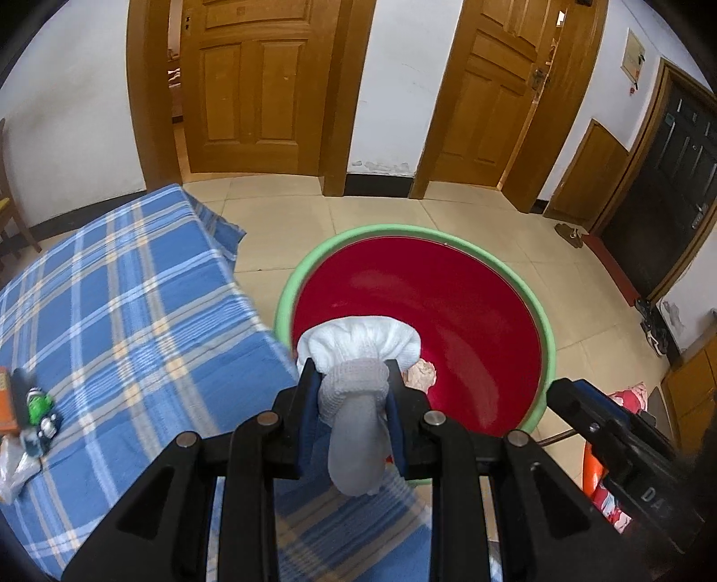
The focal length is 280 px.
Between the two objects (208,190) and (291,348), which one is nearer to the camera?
(291,348)

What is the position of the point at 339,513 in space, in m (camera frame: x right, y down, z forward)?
(-0.008, 0.111, 0.108)

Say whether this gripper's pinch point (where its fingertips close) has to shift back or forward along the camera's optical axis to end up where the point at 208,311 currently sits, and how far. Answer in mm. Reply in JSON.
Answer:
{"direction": "forward", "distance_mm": 41}

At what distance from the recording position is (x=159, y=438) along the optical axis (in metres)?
0.111

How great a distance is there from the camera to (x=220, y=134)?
1149 mm

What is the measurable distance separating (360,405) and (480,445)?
4.5 cm

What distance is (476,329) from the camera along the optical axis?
0.315 metres

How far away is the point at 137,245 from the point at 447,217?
1367mm

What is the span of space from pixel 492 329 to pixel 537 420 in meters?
0.136

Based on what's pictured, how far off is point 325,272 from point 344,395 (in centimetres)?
16.5

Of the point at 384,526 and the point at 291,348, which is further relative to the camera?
the point at 291,348

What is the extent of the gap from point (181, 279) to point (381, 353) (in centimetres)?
16.6

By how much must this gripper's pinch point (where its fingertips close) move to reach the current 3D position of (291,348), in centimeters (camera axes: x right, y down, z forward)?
(-4.5, 0.2, 5.8)

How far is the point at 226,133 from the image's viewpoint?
3.771ft

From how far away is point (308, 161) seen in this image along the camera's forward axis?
1.310 m

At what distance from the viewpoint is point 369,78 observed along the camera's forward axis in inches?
33.24

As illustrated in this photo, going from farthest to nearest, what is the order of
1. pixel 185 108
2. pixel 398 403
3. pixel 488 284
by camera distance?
pixel 185 108
pixel 488 284
pixel 398 403

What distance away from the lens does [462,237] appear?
123.9 cm

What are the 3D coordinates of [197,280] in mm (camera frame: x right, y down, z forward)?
(-121, -12, 187)

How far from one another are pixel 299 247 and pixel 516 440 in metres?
1.031

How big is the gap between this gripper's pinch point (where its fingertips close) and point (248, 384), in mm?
66

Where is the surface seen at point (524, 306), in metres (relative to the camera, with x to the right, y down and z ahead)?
(0.168, 0.011, 0.238)

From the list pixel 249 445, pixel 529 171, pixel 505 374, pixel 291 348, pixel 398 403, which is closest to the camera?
pixel 249 445

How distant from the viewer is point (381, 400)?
97mm

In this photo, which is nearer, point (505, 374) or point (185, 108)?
point (505, 374)

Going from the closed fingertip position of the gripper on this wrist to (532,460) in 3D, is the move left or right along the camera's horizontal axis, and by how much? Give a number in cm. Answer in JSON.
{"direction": "right", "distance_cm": 4.8}

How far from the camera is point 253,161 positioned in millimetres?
1285
